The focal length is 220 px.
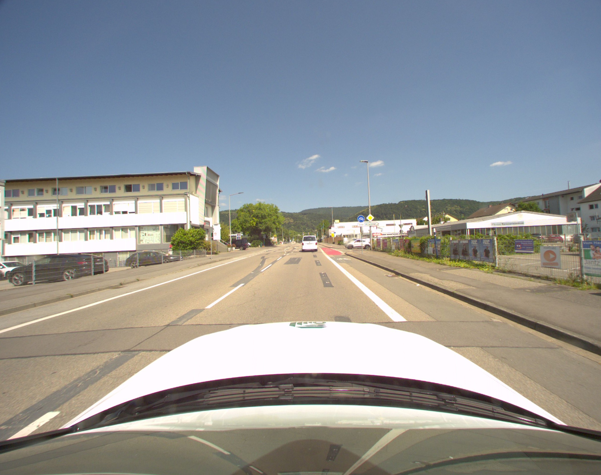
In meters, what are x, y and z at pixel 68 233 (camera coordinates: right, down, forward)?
(-32.42, -0.41, 30.86)

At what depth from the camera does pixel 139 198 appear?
101ft

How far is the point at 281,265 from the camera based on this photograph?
45.3 feet

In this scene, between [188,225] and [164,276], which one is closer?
[164,276]

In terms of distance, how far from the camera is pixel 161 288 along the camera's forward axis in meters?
8.61

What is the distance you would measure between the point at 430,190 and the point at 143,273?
26.5 metres

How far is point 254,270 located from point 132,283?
18.2 feet

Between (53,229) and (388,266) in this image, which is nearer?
(388,266)

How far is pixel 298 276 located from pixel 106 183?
37.6m

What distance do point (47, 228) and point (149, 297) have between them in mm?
38417

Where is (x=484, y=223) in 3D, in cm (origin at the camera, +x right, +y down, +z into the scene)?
(3350, -240, 4182)

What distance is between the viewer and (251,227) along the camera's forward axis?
5985 centimetres

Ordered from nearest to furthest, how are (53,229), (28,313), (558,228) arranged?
(28,313)
(53,229)
(558,228)

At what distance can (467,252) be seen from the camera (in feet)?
31.3

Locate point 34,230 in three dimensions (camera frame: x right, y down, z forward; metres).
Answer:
(-36.61, -0.74, 30.52)

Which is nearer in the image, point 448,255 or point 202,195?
point 448,255

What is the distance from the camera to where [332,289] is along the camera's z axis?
680 centimetres

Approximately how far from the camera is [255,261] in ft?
56.1

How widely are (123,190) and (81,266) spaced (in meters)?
27.0

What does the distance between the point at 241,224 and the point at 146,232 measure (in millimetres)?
25898

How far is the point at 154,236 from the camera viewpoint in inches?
1215

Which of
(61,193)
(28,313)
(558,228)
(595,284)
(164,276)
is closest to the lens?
(595,284)

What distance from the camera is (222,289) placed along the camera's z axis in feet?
23.8
